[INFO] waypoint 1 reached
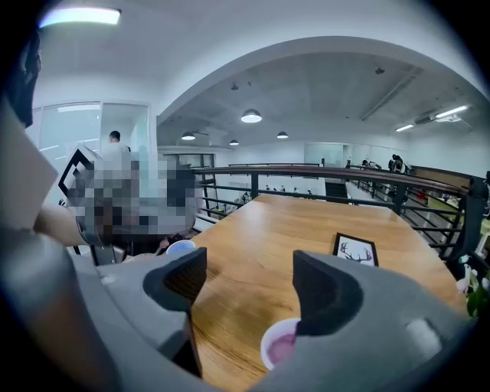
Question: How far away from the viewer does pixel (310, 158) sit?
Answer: 535 centimeters.

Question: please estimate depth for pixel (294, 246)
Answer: 35 centimeters.

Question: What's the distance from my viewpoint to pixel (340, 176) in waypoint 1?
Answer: 71 centimeters.

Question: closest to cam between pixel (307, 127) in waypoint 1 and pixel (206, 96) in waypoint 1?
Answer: Pixel (206, 96) in waypoint 1.

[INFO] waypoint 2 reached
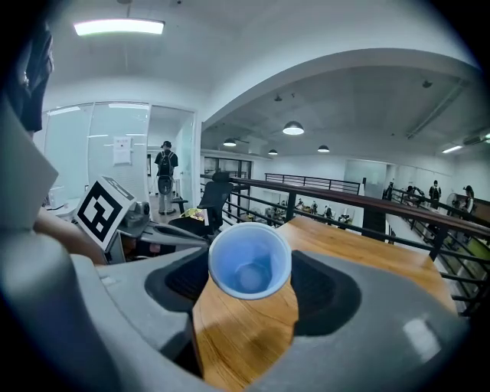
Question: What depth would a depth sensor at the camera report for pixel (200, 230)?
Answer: 118 centimeters.

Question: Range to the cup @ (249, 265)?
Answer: 11 centimeters.

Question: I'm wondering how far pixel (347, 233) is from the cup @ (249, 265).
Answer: 80 centimeters.

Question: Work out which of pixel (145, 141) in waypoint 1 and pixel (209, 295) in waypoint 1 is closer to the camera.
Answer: Pixel (209, 295) in waypoint 1.

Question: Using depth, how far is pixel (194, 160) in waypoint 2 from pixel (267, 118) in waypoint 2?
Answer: 344 centimeters.

